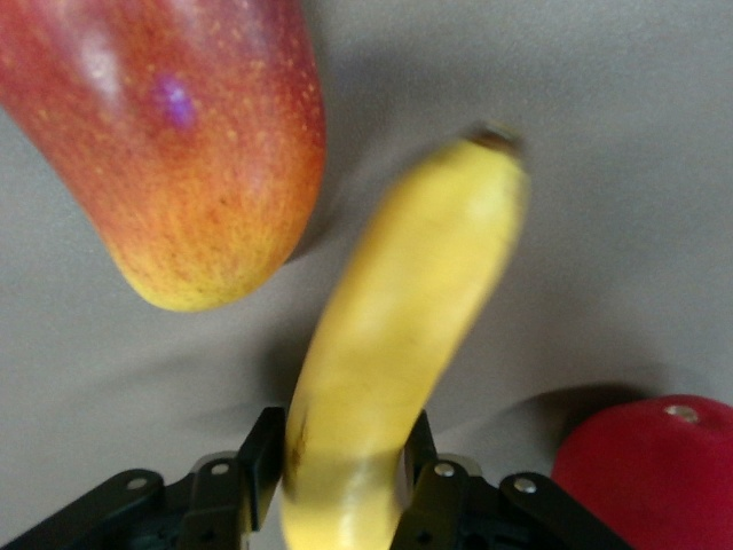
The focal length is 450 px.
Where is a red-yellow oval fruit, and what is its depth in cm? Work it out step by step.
Position in the image: (196, 150)
Endpoints: (45, 155), (324, 155)
Span in pixels = 324 - 45 = 279 px
True span: about 5.7 cm
Depth = focal length * true span / span in pixels = 450 * 5.7 / 279 = 9.2 cm
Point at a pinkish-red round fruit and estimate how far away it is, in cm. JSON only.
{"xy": [653, 470], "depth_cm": 12.0}
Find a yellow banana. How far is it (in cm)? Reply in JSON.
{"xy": [401, 332], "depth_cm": 11.8}
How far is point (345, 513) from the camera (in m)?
0.133
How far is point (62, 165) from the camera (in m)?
0.089
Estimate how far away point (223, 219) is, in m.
0.093
